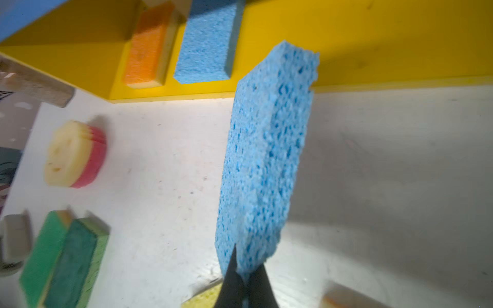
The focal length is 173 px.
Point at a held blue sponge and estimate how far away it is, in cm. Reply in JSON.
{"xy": [267, 160], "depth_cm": 6.5}
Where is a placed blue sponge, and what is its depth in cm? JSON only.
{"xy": [205, 44], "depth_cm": 20.5}
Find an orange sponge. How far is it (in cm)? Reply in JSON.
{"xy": [145, 53], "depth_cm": 24.5}
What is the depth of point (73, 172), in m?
0.260
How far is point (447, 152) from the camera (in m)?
0.123
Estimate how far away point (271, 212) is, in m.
0.068
